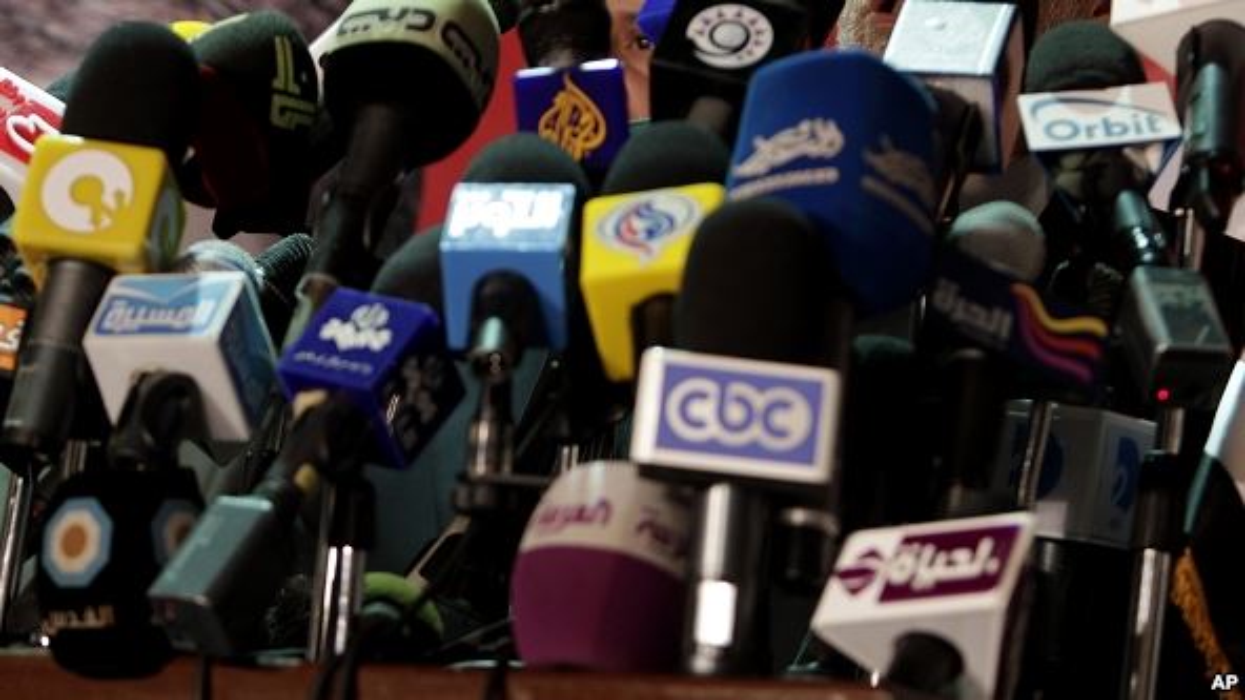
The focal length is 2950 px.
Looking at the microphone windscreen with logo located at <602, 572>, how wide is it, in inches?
Probably around 3.2in.

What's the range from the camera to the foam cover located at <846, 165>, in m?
1.166m from the camera.

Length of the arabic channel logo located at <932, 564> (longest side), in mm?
68mm or so.

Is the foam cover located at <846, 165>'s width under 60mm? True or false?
false

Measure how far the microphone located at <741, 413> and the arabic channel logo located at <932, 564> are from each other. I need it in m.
It's about 0.092m.

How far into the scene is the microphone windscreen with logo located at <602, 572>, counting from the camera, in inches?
The depth is 45.6in.

